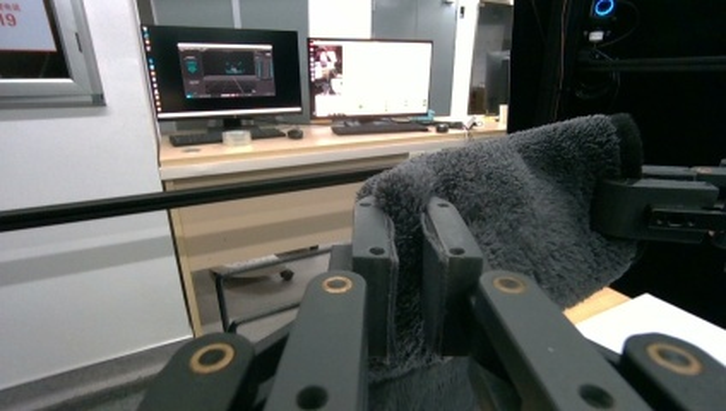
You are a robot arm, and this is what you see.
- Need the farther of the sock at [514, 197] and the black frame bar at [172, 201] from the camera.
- The black frame bar
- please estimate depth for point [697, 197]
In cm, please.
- 14.4 cm
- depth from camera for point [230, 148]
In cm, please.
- 133.7 cm
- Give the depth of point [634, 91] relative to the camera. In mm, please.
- 1336 mm
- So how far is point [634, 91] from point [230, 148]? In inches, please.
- 58.1 in
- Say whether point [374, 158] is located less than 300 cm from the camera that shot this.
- Yes
